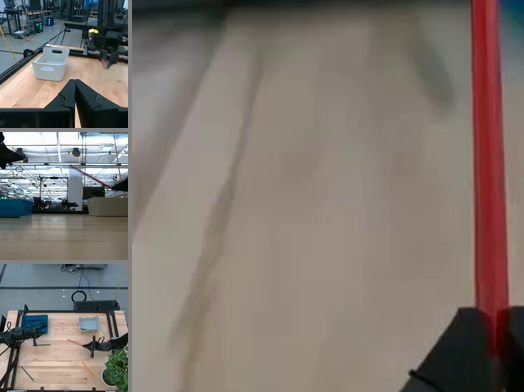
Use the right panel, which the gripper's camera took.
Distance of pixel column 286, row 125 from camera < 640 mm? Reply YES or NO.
YES
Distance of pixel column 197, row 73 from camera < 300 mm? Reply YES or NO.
NO
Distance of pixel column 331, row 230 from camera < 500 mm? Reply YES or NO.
YES
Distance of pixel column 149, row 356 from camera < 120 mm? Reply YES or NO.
NO
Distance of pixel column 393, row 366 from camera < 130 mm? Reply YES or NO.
NO
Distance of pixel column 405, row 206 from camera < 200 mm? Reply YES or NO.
NO
